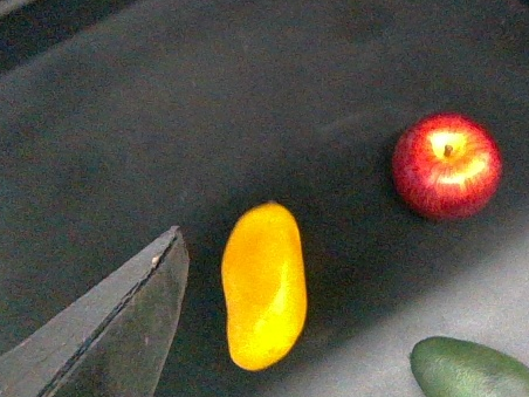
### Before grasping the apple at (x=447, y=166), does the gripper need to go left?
no

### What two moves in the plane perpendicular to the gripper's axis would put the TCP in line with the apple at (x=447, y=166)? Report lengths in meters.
0.076 m right, 0.116 m down

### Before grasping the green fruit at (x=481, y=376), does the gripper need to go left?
no

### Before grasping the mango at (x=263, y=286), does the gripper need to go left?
yes

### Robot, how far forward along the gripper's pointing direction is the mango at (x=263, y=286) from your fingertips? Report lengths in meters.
0.157 m

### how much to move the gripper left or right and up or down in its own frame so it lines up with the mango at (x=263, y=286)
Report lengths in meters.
0.055 m left, 0.191 m down

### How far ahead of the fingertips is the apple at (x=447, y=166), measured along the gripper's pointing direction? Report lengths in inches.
7.8 in

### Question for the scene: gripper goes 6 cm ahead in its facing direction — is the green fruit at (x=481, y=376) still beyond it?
yes

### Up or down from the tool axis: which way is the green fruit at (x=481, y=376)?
down

